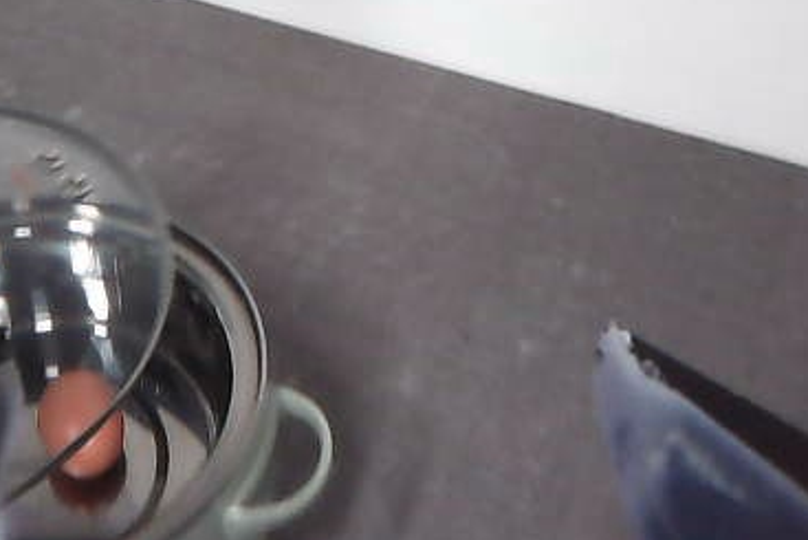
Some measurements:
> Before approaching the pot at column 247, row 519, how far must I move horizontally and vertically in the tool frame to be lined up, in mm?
27 left; 232 down
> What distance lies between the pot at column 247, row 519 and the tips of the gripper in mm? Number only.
331
